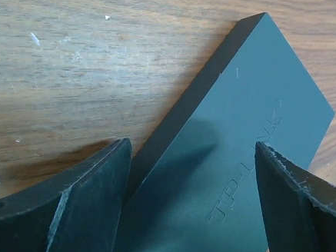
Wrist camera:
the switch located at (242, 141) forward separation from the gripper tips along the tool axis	1.5 cm.
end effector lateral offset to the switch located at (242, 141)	Right 2.8 cm.
